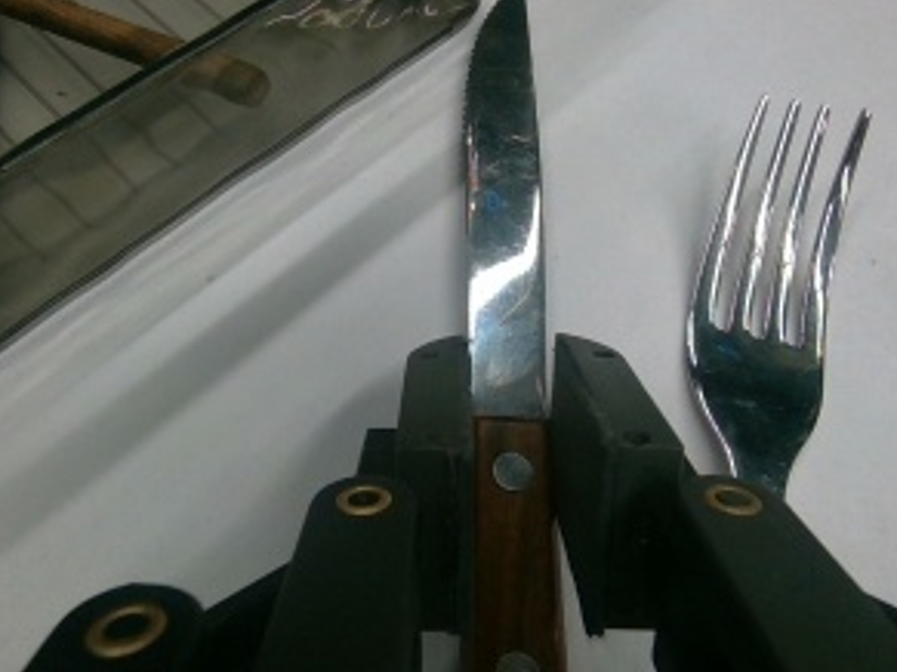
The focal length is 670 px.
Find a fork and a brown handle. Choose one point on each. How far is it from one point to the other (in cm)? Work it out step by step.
Fork: pixel (756, 328), depth ≈ 12.3 cm
Brown handle: pixel (81, 23), depth ≈ 13.0 cm
Offset in the image plane ≈ 14.2 cm
Depth offset = 13.0 - 12.3 = 0.7 cm
Distance = sqrt(offset in the image plane^2 + depth offset^2) = sqrt(14.2^2 + 0.7^2) = 14.2 cm
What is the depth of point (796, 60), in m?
0.151
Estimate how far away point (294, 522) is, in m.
0.107
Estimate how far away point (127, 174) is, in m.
0.110
